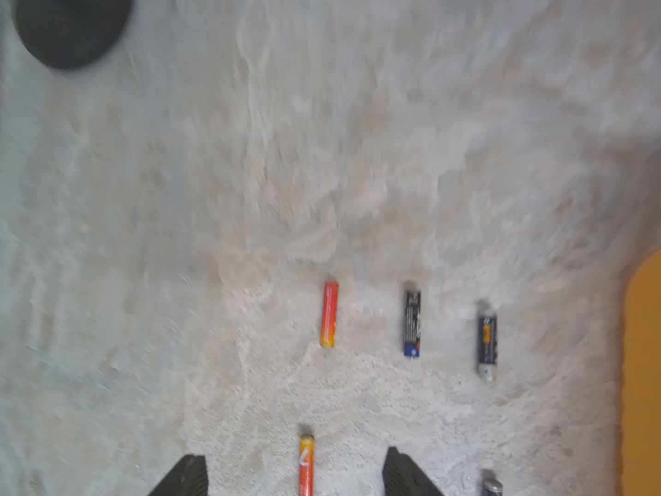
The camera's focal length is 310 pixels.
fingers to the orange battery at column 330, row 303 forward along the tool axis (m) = 0.12
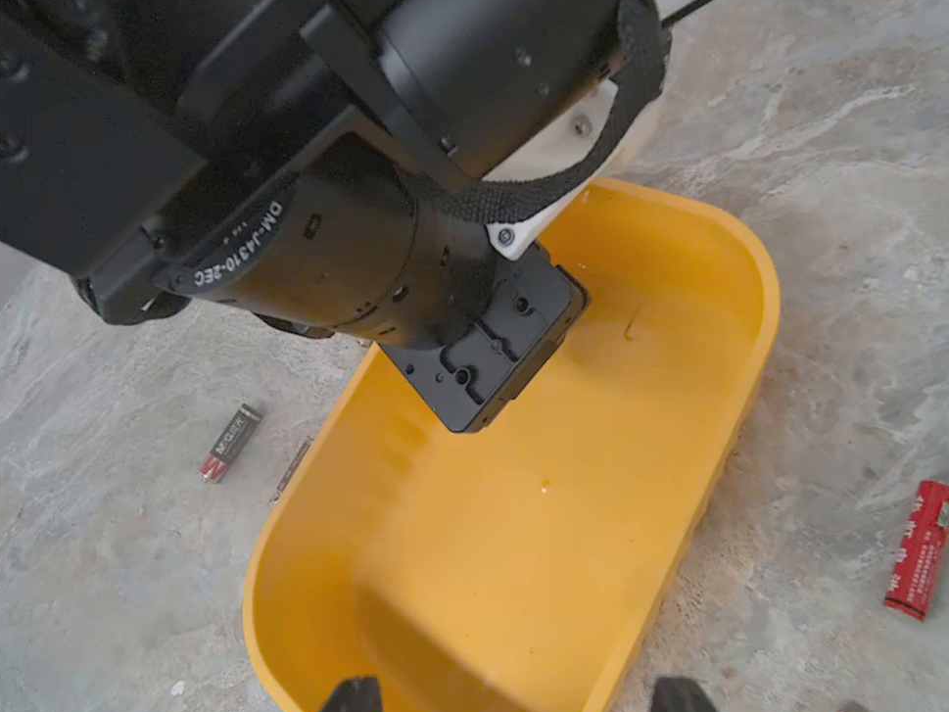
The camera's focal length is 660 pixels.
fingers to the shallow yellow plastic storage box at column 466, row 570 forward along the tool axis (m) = 0.18
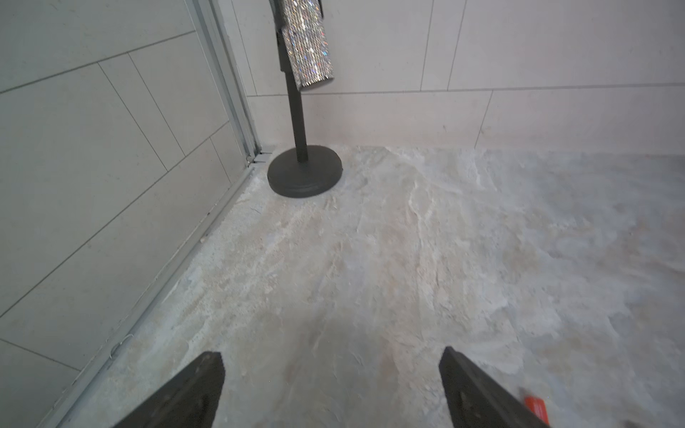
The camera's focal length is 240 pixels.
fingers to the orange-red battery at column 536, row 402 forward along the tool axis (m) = 0.02
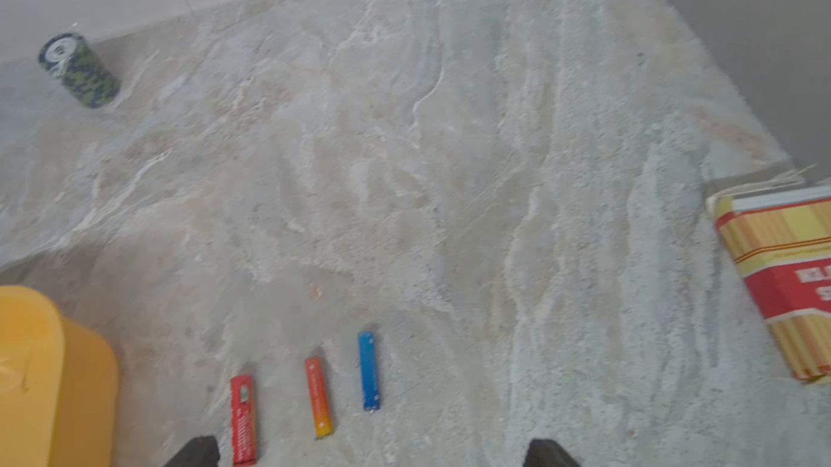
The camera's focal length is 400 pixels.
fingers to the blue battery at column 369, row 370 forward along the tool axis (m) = 0.12
